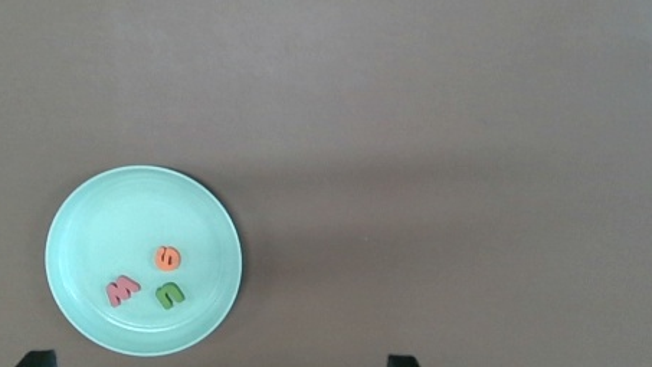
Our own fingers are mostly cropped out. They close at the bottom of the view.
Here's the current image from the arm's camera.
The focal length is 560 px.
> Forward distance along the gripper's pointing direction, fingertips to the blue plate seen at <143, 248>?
16.2 inches
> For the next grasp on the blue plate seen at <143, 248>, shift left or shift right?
left
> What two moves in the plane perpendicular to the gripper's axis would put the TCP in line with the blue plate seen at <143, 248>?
4.4 inches left, 3.0 inches down
